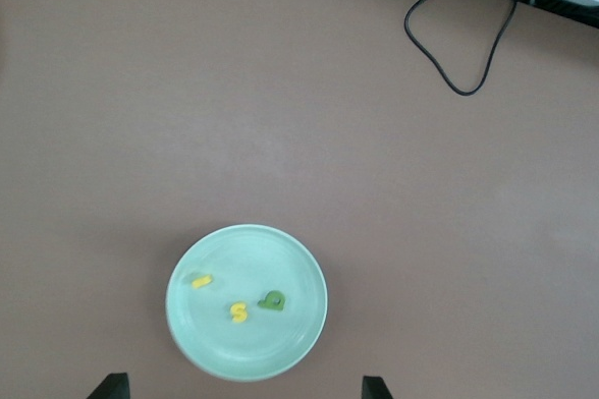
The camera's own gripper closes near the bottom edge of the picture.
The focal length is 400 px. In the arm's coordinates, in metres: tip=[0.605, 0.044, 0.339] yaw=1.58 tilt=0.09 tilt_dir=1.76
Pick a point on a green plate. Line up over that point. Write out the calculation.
Green plate: pixel (251, 261)
Spot straight below the gripper: (241, 263)
Gap right in the picture ≈ 0.013 m
Gap up in the picture ≈ 0.003 m
Picture right, in the arm's axes = (cos(yaw), sin(yaw)) = (cos(1.58), sin(1.58)) = (-0.009, 1.000)
Picture up, in the arm's axes = (-sin(yaw), cos(yaw)) = (-1.000, -0.009)
Move = gap right × picture right + gap up × picture up = 0.013 × (-0.009, 1.000) + 0.003 × (-1.000, -0.009) = (-0.003, 0.013) m
New position = tip + move = (0.605, 0.044) + (-0.003, 0.013) = (0.602, 0.057) m
Distance to move = √((-0.003)² + 0.013²) = 0.013 m
Lined up before the move (within 0.02 m)? 0.013 < 0.02, so yes
